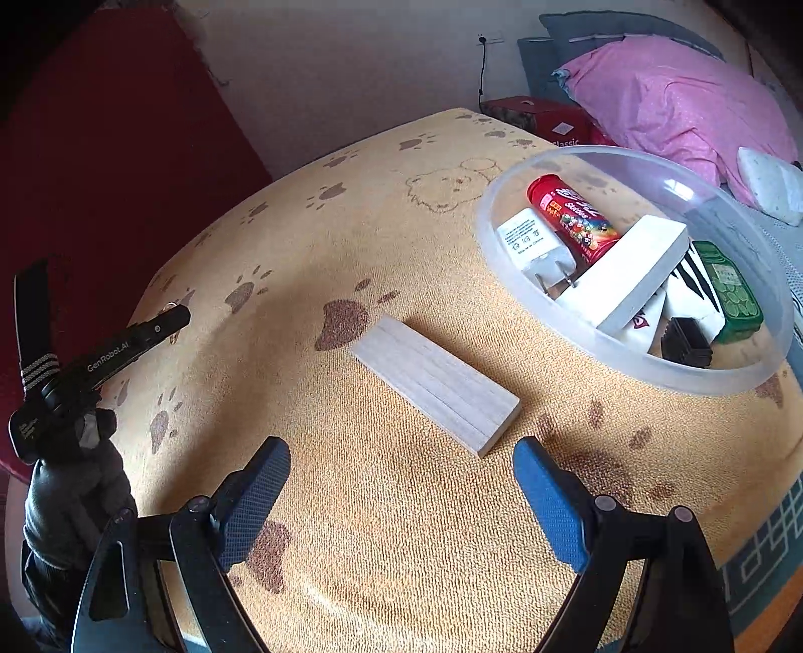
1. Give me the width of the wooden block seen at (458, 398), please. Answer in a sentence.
It measures about 3.0 centimetres.
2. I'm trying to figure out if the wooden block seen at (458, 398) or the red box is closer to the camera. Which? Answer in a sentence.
The wooden block is in front.
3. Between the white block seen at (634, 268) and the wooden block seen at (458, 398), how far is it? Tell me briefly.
Around 10.2 centimetres.
